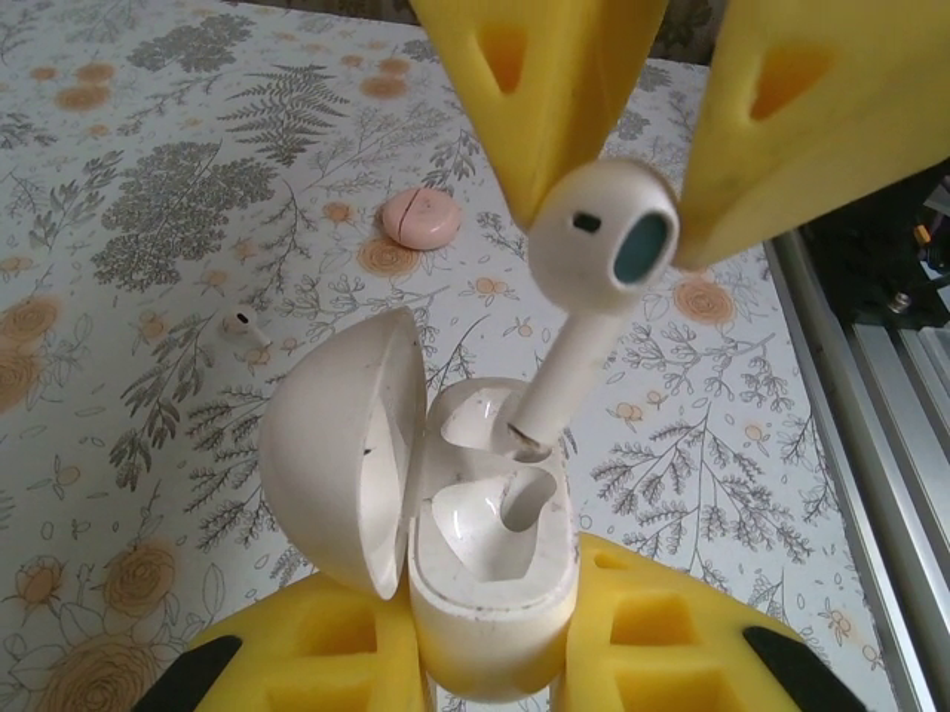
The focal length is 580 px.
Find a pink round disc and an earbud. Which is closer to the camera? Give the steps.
Pink round disc: at (423, 215), depth: about 36.7 cm
Earbud: at (239, 325), depth: about 31.1 cm
Comparison: 31.1 < 36.7
Answer: earbud
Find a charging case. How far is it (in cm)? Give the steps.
Pixel: (383, 490)
Opposite edges: (302, 361), (569, 618)
Size in the image = sqrt((569 - 302)^2 + (618 - 361)^2) = 371 px
Real size: about 4.4 cm
Depth = focal length * real size / size in the image = 580 * 4.4 / 371 = 6.9 cm
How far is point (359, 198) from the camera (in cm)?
40.4
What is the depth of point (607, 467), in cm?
28.7
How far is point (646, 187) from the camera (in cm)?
4.9
